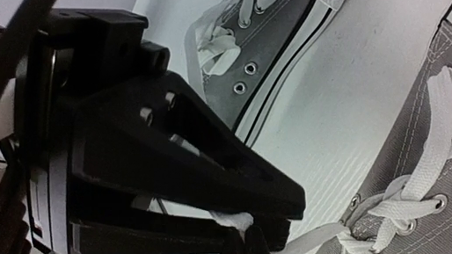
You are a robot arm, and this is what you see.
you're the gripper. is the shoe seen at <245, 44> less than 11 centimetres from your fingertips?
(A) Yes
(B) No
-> (B) No
